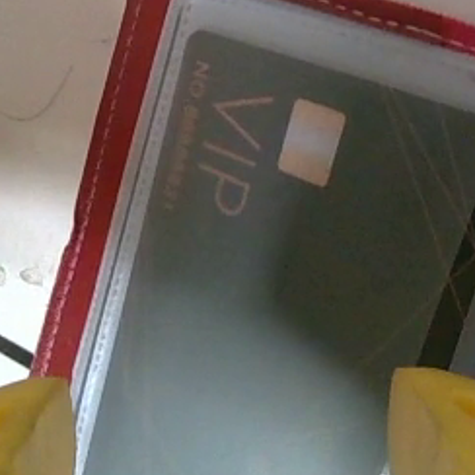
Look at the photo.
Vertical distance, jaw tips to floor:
3.1 cm
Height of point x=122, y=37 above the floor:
0.0 cm
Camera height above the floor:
10.6 cm
